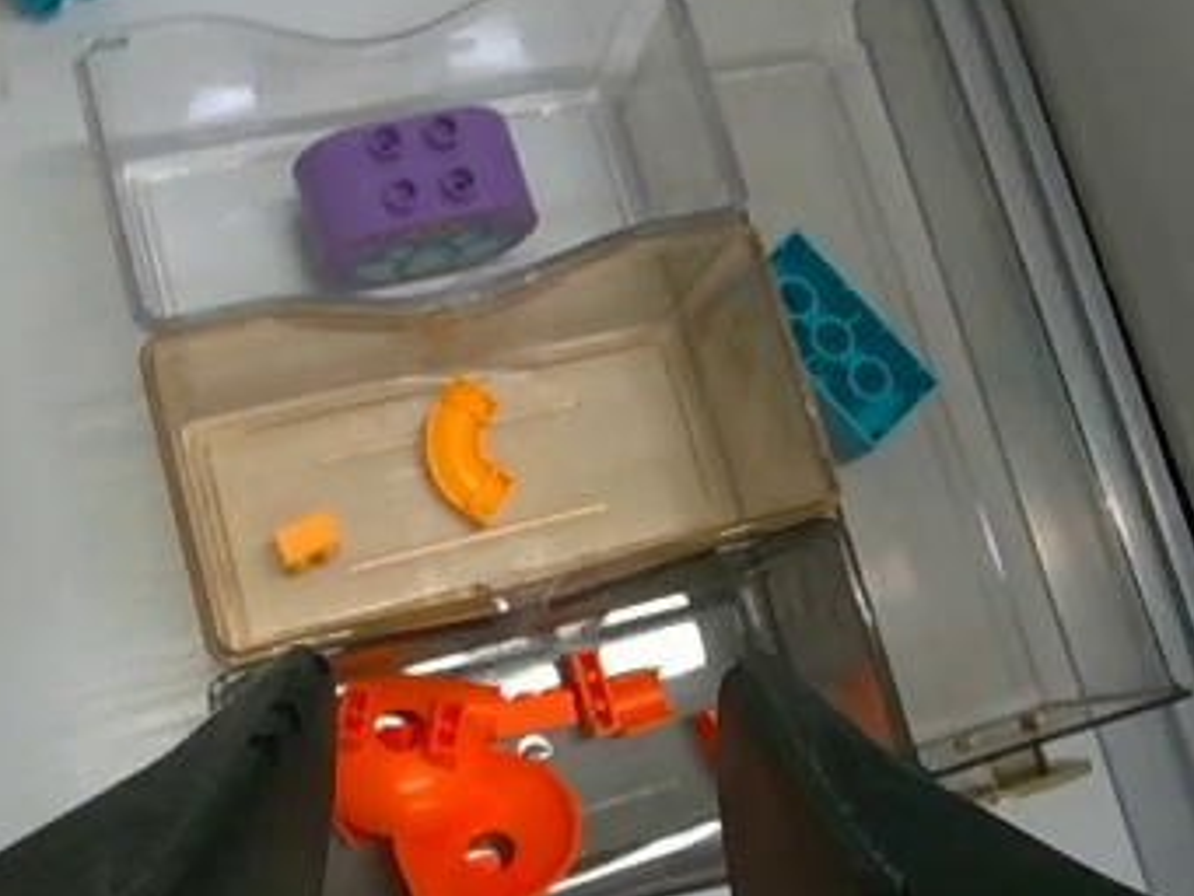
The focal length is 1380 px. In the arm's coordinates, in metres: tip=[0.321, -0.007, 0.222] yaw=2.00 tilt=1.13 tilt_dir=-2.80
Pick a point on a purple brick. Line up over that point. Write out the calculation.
Purple brick: pixel (411, 197)
Going straight down, the gripper lands at: (391, 787)
Offset right in the picture: about 0.001 m
Offset up in the picture: about 0.152 m
Picture right, in the arm's axes = (cos(yaw), sin(yaw)) = (cos(2.00), sin(2.00)) = (-0.416, 0.909)
Picture up, in the arm's axes = (-sin(yaw), cos(yaw)) = (-0.909, -0.416)
Move = offset right * picture right + offset up * picture up = 0.001 * (-0.416, 0.909) + 0.152 * (-0.909, -0.416) = (-0.139, -0.062) m
Target = tip + move = (0.321, -0.007) + (-0.139, -0.062) = (0.182, -0.069) m
Distance to move = sqrt((-0.139)^2 + (-0.062)^2) = 0.152 m
Lined up already (within 0.02 m)? 0.152 >= 0.02, so no
